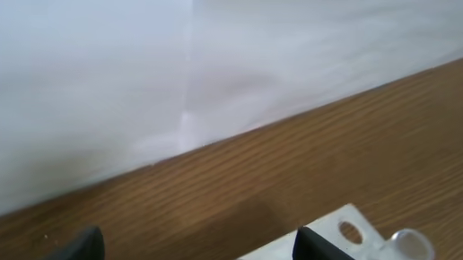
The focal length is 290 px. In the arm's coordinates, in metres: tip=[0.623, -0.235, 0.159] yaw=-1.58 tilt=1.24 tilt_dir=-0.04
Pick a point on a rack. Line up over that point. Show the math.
Rack: pixel (345, 232)
Where the gripper would land: below the image
Error right in the image ≈ 0.092 m
Error up in the image ≈ 0.046 m
Image right, in the arm's axes = (cos(yaw), sin(yaw)) = (cos(-1.58), sin(-1.58)) = (-0.009, -1.000)
Image up, in the arm's axes = (-sin(yaw), cos(yaw)) = (1.000, -0.009)
Move = error right × image right + error up × image up = 0.092 × (-0.009, -1.000) + 0.046 × (1.000, -0.009) = (0.045, -0.092) m
Target = tip + move = (0.623, -0.235) + (0.045, -0.092) = (0.668, -0.327) m
Distance to move = √(0.045² + (-0.092)²) = 0.102 m
Lined up already (within 0.02 m)? 0.102 ≥ 0.02, so no
